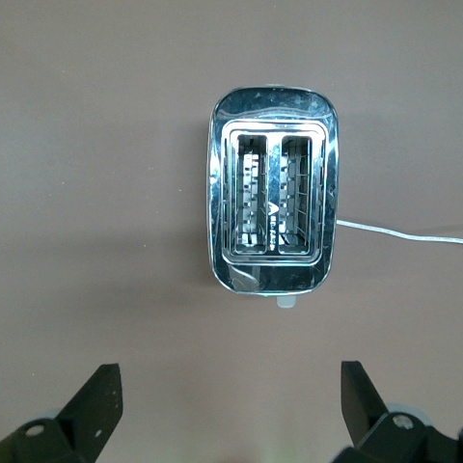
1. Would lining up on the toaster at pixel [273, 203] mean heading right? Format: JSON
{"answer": true}
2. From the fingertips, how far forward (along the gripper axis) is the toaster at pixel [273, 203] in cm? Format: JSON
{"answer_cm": 28.7}
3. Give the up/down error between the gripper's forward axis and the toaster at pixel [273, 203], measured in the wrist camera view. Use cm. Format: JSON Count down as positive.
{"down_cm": -6.2}
